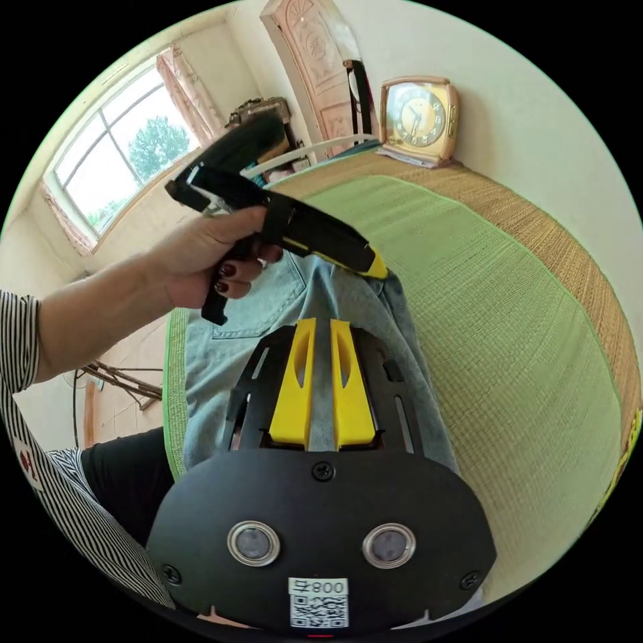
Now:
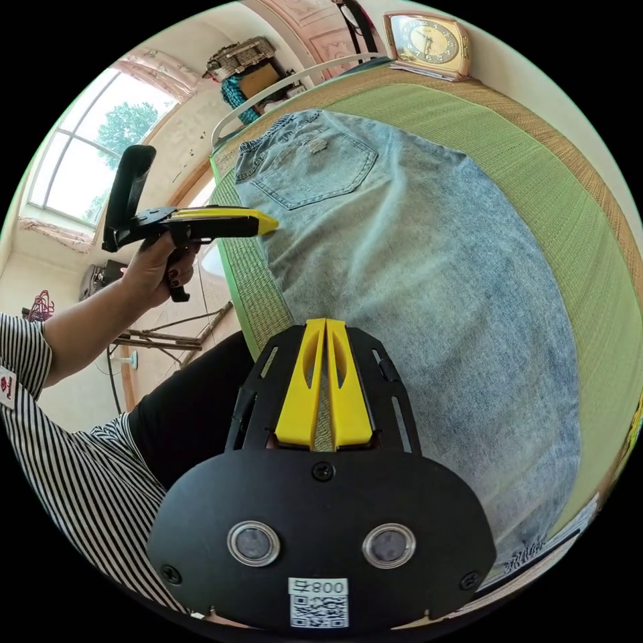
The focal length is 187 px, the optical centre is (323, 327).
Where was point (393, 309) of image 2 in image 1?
hidden
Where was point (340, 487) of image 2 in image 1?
on the gripper
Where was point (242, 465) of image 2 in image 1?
on the gripper
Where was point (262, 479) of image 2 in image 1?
on the gripper
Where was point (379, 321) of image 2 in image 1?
hidden
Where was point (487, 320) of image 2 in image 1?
hidden
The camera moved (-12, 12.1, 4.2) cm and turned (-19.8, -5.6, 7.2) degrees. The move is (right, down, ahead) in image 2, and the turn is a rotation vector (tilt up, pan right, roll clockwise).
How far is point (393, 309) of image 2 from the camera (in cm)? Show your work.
Same point in image 1: hidden, so can't triangulate
Estimated depth ≈ 20.7 cm
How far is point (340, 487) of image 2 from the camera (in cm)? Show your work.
Same point in image 1: it moves with the camera, so can't triangulate
Estimated depth ≈ 4.1 cm
